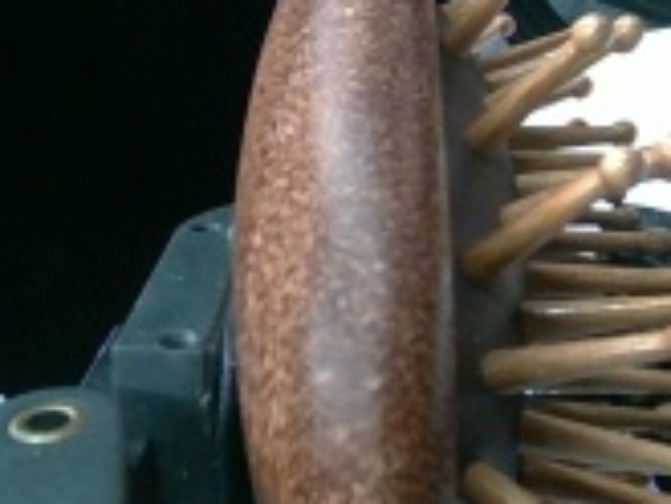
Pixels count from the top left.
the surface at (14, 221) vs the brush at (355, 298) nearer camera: The brush at (355, 298).
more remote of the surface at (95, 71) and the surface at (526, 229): The surface at (95, 71).
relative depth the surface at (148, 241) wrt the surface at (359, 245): 130.0 cm.
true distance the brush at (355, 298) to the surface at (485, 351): 2.0 cm.
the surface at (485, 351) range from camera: 8.0 cm.
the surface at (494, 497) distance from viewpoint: 7.6 cm.
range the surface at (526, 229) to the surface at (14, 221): 123.4 cm.
